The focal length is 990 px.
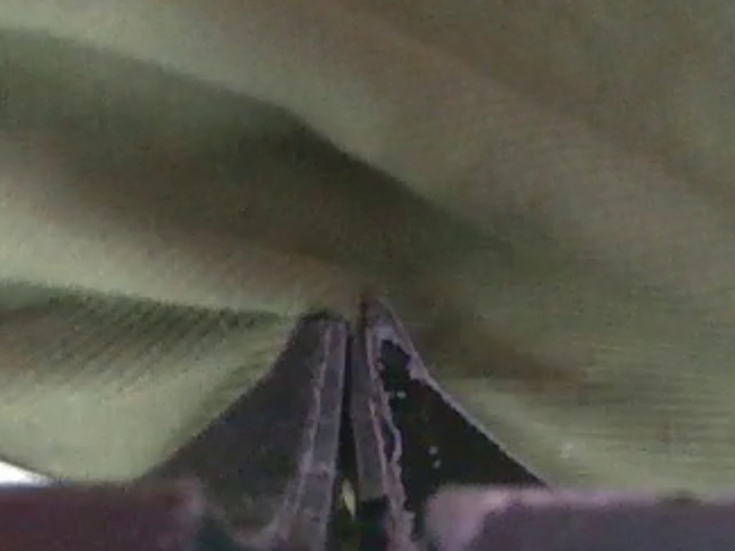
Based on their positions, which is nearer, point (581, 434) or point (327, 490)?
point (327, 490)

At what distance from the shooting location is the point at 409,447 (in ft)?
0.290

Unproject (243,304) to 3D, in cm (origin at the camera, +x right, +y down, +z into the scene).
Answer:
(-1.8, 0.4, 14.6)

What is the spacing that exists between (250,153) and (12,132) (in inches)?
1.42

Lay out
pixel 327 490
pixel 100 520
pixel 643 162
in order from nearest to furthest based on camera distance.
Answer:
pixel 100 520, pixel 327 490, pixel 643 162

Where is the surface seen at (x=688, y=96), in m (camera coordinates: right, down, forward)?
(0.045, -0.025, 0.137)

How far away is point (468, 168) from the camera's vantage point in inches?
5.45

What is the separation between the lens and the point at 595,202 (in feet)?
0.448

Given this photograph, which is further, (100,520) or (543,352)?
(543,352)

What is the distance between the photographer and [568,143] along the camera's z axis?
5.37 inches

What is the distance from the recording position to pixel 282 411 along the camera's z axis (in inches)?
3.82

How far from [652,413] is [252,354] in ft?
0.195

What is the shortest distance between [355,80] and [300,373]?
0.158 feet

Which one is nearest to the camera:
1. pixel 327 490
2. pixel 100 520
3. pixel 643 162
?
pixel 100 520

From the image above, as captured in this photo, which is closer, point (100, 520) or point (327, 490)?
point (100, 520)

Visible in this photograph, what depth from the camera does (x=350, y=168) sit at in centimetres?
14.6

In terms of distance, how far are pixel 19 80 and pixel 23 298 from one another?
34 millimetres

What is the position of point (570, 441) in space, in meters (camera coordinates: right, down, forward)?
(0.030, 0.024, 0.149)

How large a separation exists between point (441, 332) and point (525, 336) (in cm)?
1.2

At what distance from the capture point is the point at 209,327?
150 mm

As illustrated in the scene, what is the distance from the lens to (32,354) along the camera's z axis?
0.512 ft

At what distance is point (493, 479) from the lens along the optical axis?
0.270 feet

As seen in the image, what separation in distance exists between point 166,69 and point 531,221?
58mm
